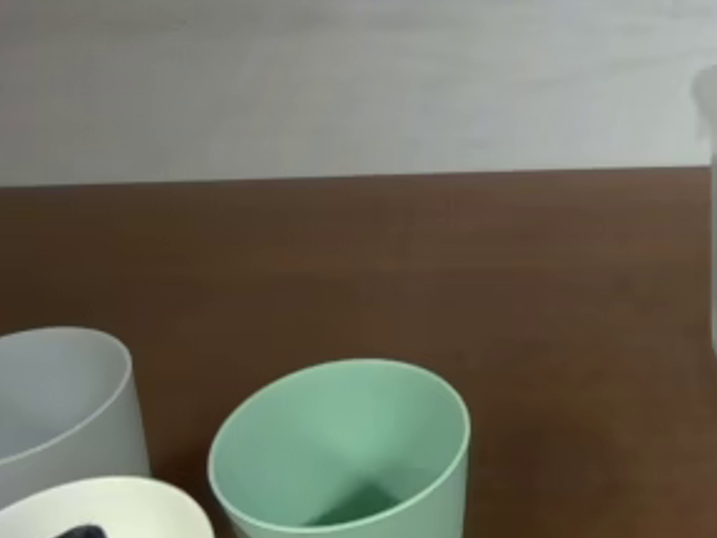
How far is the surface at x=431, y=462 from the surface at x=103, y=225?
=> 16.0 inches
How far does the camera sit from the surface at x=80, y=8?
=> 24.5 inches
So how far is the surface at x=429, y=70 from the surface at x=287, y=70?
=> 4.1 inches
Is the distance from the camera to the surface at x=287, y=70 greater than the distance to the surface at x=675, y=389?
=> yes
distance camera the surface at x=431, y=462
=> 11.2 inches
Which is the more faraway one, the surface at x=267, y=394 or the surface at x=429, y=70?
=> the surface at x=429, y=70
